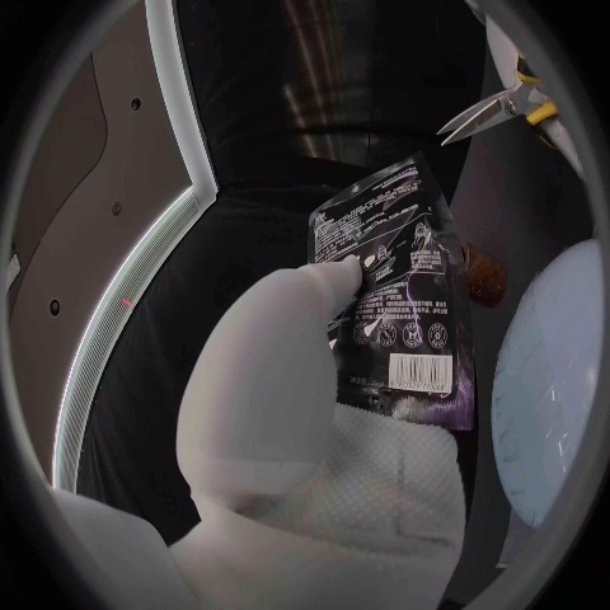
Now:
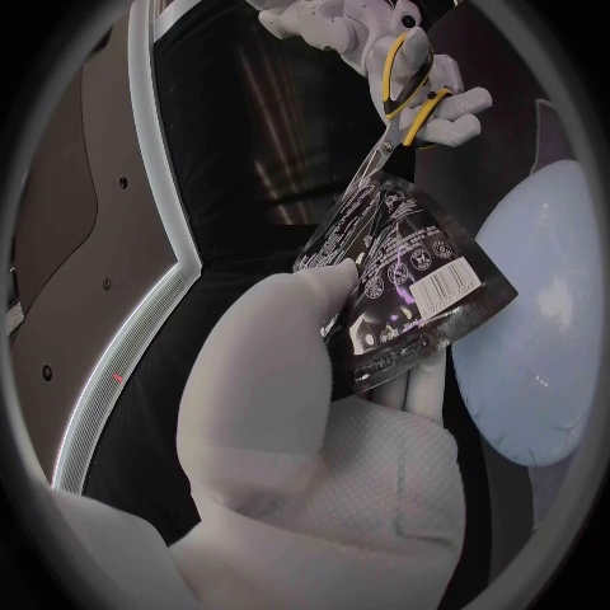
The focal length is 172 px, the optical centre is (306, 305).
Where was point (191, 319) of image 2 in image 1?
[202, 245]
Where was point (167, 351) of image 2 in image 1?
[176, 276]
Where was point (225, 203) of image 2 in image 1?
[246, 126]
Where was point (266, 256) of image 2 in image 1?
[286, 187]
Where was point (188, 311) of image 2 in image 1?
[200, 237]
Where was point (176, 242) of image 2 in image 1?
[191, 164]
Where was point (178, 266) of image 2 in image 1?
[192, 189]
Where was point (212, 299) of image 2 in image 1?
[226, 225]
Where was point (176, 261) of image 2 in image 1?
[190, 183]
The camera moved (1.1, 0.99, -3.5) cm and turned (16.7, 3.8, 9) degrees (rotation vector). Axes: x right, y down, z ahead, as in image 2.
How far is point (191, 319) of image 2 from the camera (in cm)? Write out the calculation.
Same point in image 1: (202, 245)
Lens distortion: too large to triangulate
Depth ≈ 106.7 cm
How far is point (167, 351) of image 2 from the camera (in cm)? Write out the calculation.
Same point in image 1: (176, 276)
Lens distortion: too large to triangulate
Depth ≈ 90.2 cm
